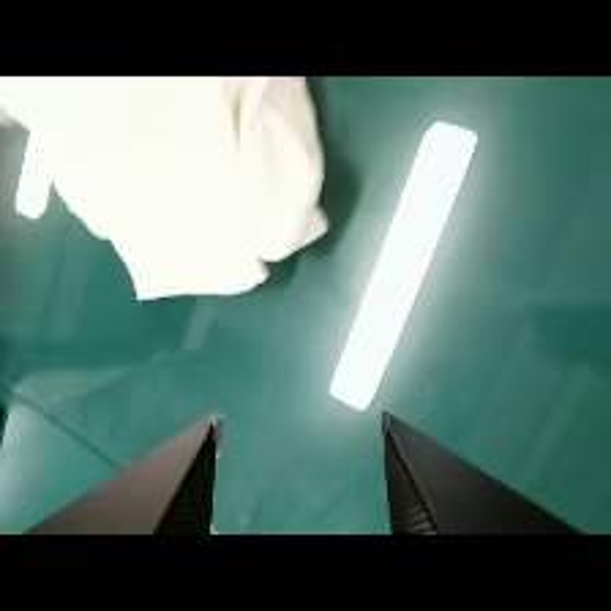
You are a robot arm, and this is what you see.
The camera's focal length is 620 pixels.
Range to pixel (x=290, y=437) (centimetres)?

Around 43.1 cm.

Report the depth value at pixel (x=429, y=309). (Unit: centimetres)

It's about 37.5 cm away.

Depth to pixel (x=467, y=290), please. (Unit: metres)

0.364 m.

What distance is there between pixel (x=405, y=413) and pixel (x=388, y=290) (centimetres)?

Looks like 7.7 cm.

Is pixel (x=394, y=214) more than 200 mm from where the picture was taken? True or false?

True.

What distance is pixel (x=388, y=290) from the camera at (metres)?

Estimated at 0.386 m.

